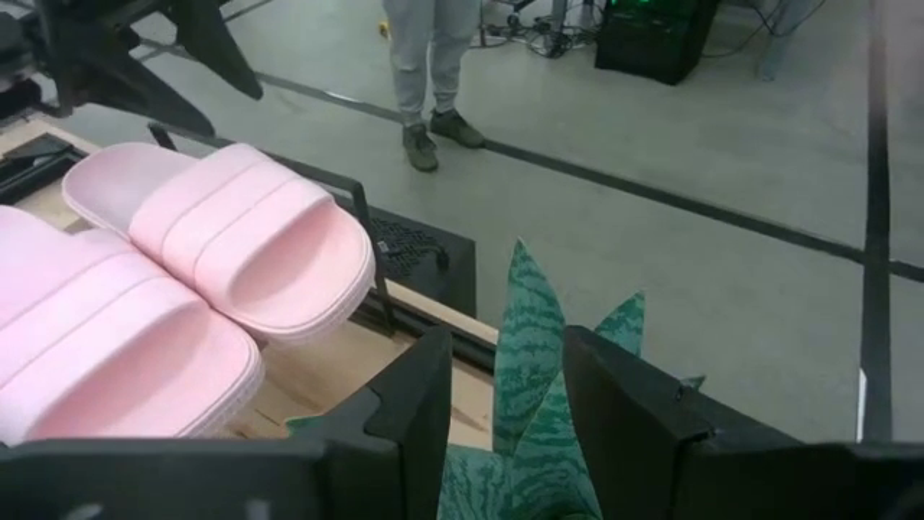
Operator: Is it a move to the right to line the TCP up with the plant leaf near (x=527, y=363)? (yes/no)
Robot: yes
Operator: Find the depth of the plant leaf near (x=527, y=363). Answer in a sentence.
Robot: The camera is 22.4 cm from the plant leaf near (x=527, y=363).
